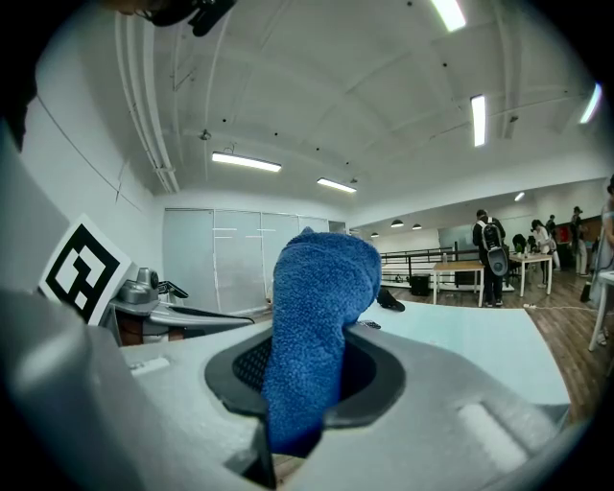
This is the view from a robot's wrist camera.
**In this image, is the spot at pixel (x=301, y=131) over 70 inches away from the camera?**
Yep

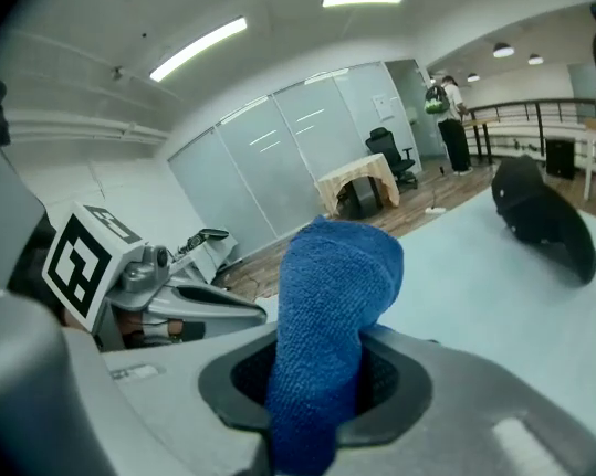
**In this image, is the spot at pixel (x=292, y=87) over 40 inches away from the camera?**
Yep

